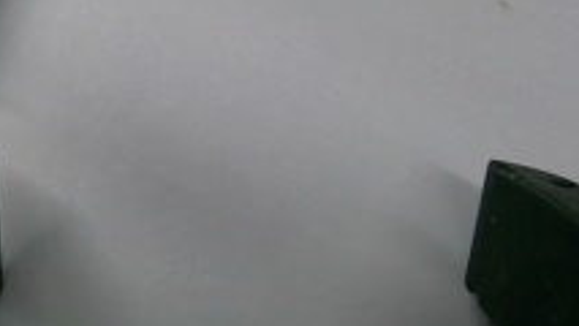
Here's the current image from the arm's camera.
Please report the distance between the lens and point 390,150. Tell me briefly. It's 11.9 centimetres away.
Quick one: depth of point 352,311? Tell me briefly. Depth: 10.4 centimetres.
Would you say point 561,264 or point 221,158 is farther from the camera? Tell me briefly. Point 221,158.
Compute the depth of point 199,248 in camera coordinates. Tell me briefly. It's about 10.3 centimetres away.
So how far away from us is point 256,232 in this picture? Tell me briefly. 10.7 centimetres from the camera.
Distance of point 262,215 from the lens? Tell me briefly. It's 10.8 centimetres away.
